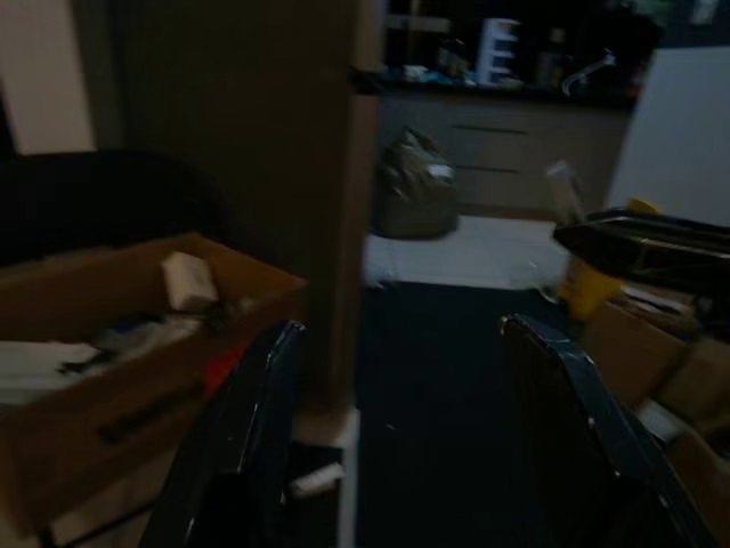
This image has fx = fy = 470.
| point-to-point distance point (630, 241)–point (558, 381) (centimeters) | 14.9 |
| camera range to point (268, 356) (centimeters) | 8.7 |
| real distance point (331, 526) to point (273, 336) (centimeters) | 99.1 |
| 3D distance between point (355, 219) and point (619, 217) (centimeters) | 82.9 |
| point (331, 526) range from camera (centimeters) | 93.9 |
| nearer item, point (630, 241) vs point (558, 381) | point (558, 381) |
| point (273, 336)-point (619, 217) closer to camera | point (273, 336) |
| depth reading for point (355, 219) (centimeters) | 102.5 |
